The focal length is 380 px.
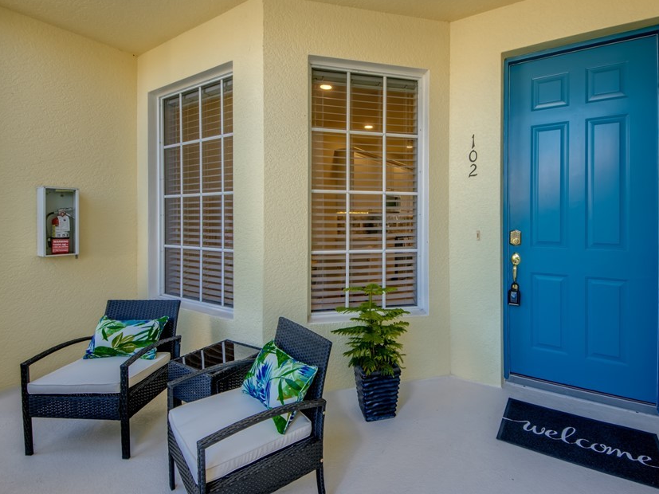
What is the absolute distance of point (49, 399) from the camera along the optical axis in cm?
224

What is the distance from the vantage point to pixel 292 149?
8.91 feet

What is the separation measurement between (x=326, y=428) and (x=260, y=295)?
0.98 m

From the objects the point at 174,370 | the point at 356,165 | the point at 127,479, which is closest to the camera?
the point at 127,479

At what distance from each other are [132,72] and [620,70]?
3.96 metres

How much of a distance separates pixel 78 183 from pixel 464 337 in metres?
3.42

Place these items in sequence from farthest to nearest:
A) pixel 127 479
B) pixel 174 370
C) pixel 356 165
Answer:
1. pixel 356 165
2. pixel 174 370
3. pixel 127 479

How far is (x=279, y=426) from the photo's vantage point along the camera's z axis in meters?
1.67

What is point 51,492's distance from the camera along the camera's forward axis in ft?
6.37

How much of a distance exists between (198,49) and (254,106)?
34.4 inches

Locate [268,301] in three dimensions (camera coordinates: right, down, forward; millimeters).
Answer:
(-423, 385, 2751)

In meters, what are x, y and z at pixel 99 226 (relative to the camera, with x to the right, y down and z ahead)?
(-1.98, -0.18, 3.46)

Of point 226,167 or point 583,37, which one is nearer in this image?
point 583,37

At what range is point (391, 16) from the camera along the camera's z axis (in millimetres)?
2760

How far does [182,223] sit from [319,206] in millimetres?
1383

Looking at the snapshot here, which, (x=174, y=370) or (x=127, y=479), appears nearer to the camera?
(x=127, y=479)

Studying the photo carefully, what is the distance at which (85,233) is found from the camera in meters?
3.40

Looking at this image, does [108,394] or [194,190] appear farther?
[194,190]

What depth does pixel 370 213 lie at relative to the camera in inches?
116

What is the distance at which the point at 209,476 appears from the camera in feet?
4.97

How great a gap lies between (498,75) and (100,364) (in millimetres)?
3310

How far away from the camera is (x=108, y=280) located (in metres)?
3.54

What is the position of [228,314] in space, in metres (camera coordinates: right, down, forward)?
(-0.78, 0.52, 3.07)
